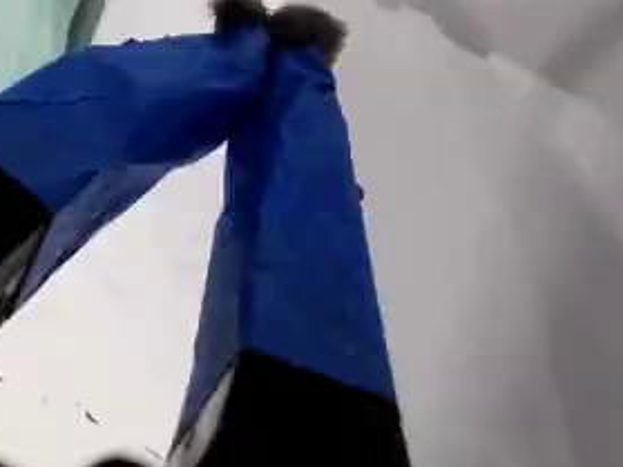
Tell which is farther away: the spot at pixel [441, 445] or the spot at pixel [550, 48].

The spot at pixel [441, 445]

What's the distance to the spot at pixel [496, 401] from the camera position?

187 millimeters

What's the range from the camera to the spot at pixel [452, 161]?

180 millimeters

how far away is the spot at pixel [141, 280] from the camera in this shot

240 millimeters

Checking: how far is the spot at pixel [456, 249] from my camera right now?

185 millimeters

How much distance separates the camera from the spot at pixel [534, 41]?

164 millimeters

